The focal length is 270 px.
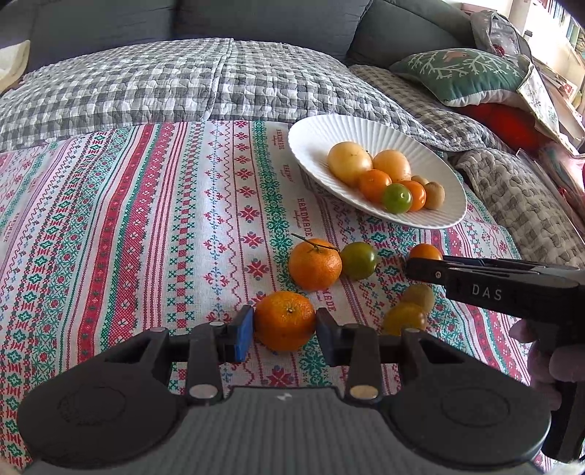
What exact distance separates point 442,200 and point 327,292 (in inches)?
6.25

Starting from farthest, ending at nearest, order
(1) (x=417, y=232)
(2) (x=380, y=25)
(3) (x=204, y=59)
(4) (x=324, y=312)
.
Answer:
(2) (x=380, y=25)
(3) (x=204, y=59)
(1) (x=417, y=232)
(4) (x=324, y=312)

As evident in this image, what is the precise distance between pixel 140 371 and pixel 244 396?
0.031 m

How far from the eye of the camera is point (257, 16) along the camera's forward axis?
575 mm

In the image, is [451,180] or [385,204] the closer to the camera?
[385,204]

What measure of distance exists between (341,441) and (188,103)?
0.379 meters

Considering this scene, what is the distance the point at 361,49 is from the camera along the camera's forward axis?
67.9 centimetres

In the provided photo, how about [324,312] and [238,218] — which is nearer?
[324,312]

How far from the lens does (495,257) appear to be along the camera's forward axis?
0.260 meters

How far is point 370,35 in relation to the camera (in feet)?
2.106

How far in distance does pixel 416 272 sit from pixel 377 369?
0.120 metres

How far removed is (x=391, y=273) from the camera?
0.224 metres

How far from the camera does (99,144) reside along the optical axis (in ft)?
0.896

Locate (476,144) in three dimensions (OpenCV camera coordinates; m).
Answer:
(0.345, -0.190, 0.373)

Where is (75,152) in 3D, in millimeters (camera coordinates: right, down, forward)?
(-266, -124, 255)

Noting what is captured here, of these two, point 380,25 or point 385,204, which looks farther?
point 380,25

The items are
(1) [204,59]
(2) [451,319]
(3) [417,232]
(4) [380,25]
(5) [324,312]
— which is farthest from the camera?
(4) [380,25]

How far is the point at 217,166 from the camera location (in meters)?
0.269

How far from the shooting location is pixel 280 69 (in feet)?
1.252

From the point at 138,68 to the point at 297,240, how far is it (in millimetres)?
375

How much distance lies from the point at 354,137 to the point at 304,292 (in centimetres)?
23.5

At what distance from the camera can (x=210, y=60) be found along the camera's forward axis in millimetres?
346

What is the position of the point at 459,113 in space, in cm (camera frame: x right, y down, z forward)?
(38.9, -30.5, 45.6)
